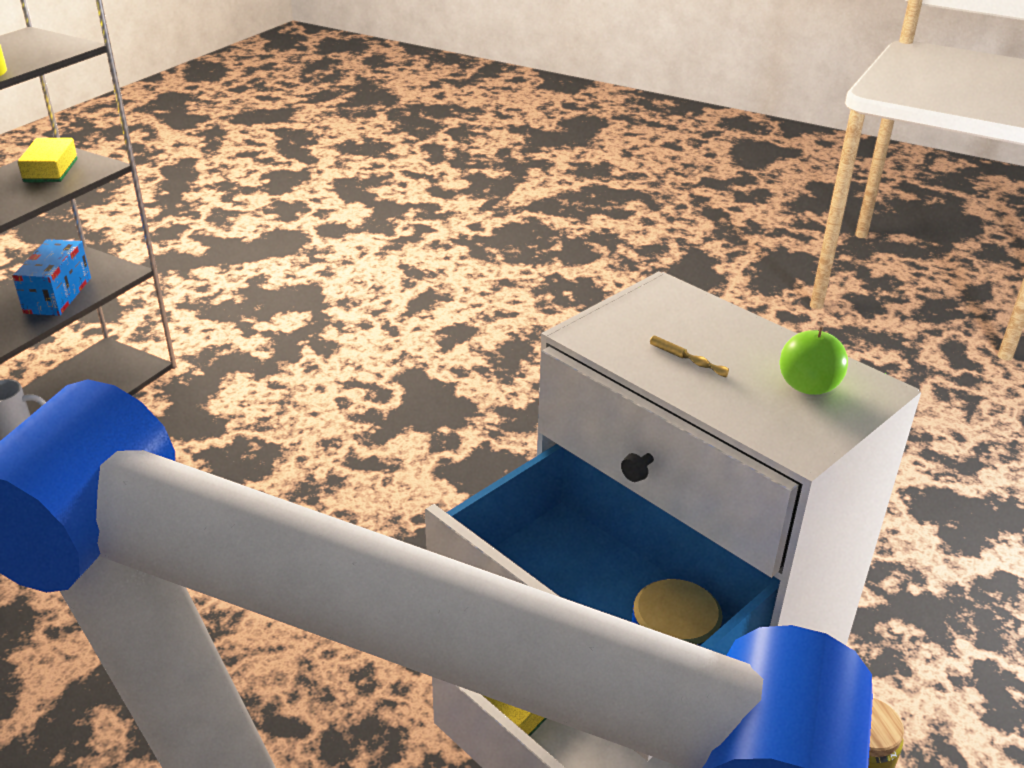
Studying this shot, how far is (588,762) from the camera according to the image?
1.171m

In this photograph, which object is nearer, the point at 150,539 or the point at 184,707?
the point at 150,539

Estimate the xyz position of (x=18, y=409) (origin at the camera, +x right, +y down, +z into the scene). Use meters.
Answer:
(-0.827, 0.043, 1.760)

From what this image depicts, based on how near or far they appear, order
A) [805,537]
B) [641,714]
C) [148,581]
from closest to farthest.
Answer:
[641,714], [148,581], [805,537]

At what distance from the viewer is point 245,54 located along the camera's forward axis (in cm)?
352.3

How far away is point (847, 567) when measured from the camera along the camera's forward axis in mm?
1055

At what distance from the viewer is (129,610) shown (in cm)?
76.7

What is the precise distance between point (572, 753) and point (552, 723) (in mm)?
45

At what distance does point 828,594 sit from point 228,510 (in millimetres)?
621

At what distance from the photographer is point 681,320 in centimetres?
107.9

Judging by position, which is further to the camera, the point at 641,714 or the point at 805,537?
the point at 805,537

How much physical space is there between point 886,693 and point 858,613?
0.142 m

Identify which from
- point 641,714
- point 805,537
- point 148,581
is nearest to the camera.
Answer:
point 641,714

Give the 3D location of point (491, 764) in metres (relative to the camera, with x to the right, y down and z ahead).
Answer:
(-0.022, 0.415, 1.144)

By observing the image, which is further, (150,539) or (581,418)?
(581,418)

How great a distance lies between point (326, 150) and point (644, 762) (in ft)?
6.920

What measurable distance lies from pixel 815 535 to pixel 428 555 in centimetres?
39.3

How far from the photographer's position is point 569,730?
1205mm

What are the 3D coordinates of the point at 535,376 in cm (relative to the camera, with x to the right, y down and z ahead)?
(4.5, -1.4, 200.4)

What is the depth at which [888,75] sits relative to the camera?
2063mm

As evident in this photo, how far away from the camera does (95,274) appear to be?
1869 millimetres

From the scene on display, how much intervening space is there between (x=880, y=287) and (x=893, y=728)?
4.314 feet

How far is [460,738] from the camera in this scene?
46.29 inches
